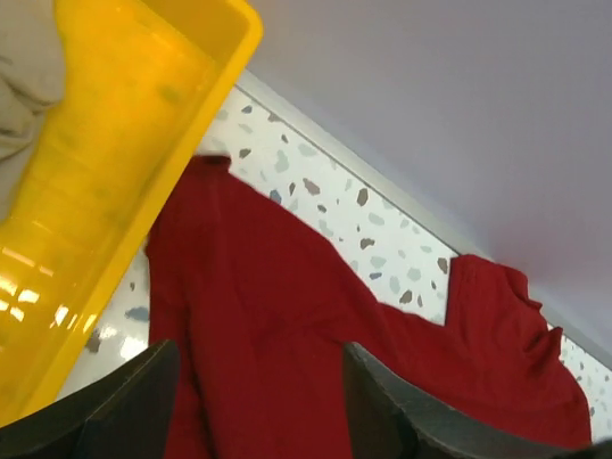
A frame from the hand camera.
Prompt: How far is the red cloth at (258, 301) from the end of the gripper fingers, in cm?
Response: 23.3 cm

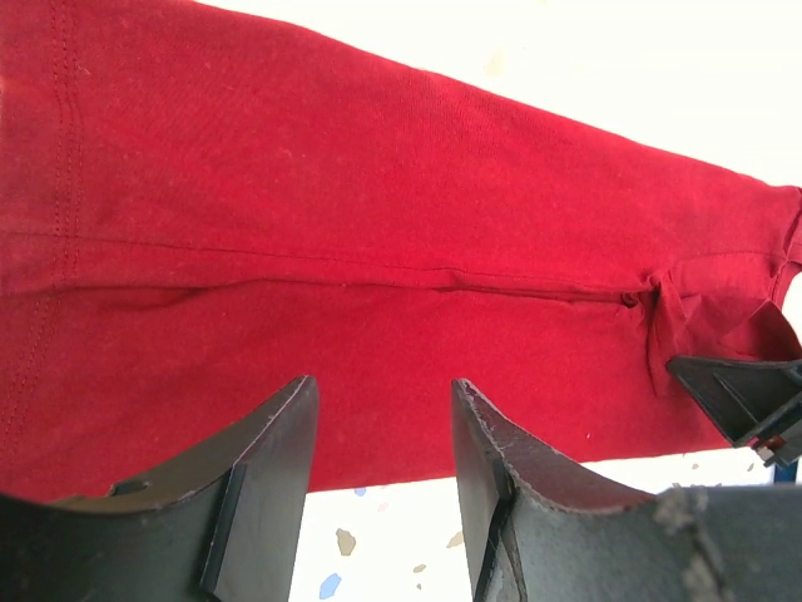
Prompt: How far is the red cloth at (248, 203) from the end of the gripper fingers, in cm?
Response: 12.8 cm

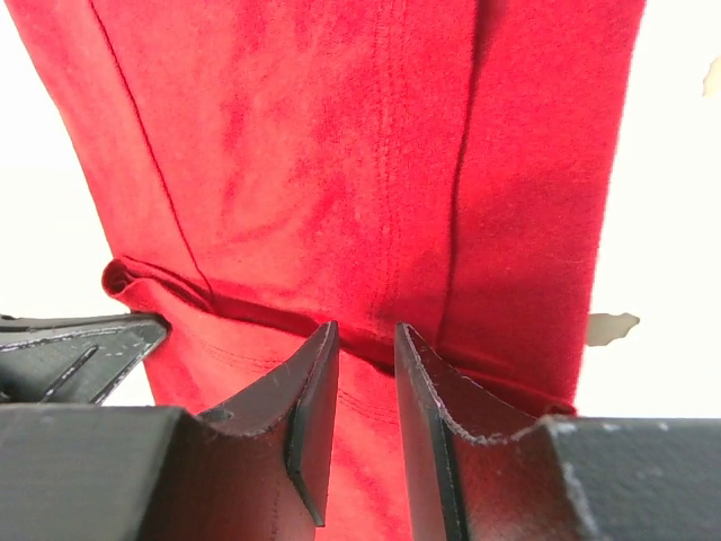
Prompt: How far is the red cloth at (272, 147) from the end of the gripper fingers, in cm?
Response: 7.1 cm

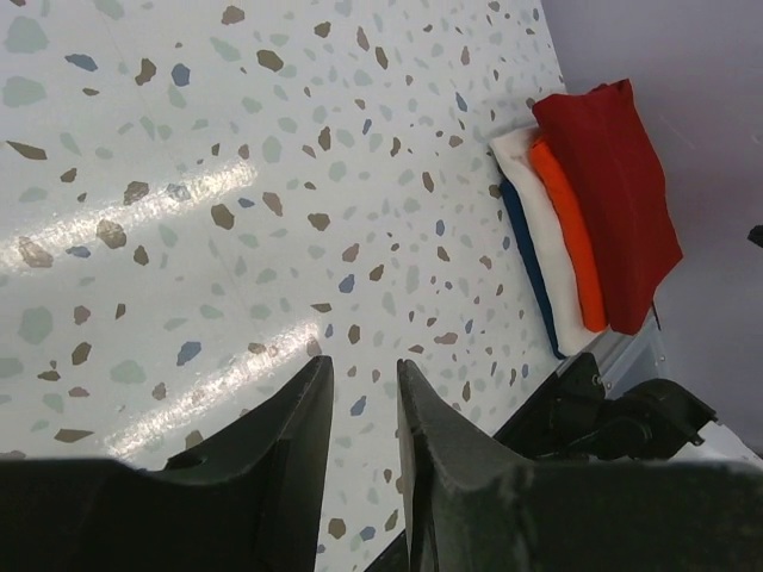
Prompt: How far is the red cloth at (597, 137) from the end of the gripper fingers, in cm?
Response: 42.1 cm

